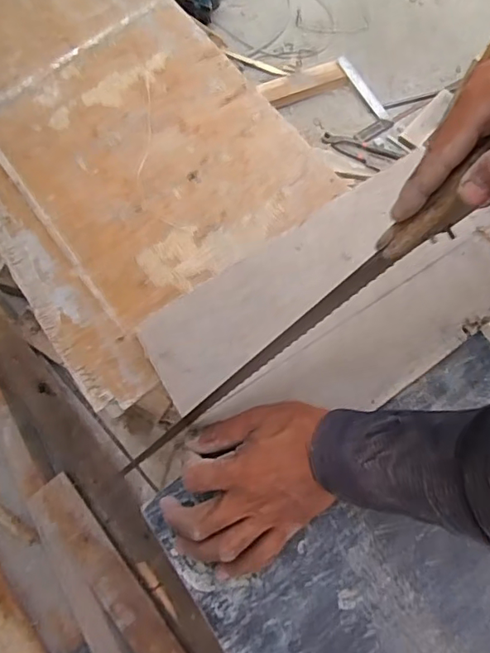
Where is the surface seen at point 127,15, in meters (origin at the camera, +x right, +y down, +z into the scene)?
(-0.139, -0.371, 0.597)

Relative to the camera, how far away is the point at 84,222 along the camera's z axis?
1.804 ft

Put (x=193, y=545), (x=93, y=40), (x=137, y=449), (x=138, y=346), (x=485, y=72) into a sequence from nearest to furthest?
(x=485, y=72), (x=193, y=545), (x=138, y=346), (x=93, y=40), (x=137, y=449)

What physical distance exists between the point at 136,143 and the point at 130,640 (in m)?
0.76

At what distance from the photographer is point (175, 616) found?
0.91 metres

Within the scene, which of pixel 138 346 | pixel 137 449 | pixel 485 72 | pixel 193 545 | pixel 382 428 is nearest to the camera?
pixel 485 72

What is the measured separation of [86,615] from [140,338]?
602 millimetres

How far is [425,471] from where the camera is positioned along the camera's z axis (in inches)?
14.10

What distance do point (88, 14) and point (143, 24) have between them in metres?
0.07

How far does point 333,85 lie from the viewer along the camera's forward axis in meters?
1.28

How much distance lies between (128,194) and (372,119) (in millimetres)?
946

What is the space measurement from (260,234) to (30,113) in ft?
0.96

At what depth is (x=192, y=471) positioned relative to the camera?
17.48 inches

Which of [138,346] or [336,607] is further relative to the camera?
[138,346]

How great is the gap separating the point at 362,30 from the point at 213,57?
98.9 cm

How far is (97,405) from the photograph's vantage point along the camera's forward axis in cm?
52.2

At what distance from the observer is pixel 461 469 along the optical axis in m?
0.33

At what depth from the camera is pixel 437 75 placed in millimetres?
1310

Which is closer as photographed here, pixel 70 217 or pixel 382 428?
pixel 382 428

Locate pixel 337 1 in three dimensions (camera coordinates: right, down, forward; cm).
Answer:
(26.2, -92.2, 138.3)

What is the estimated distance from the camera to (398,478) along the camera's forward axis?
1.221 ft

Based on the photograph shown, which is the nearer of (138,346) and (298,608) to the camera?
(298,608)

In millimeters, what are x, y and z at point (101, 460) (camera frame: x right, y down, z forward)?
(-246, 222, 989)
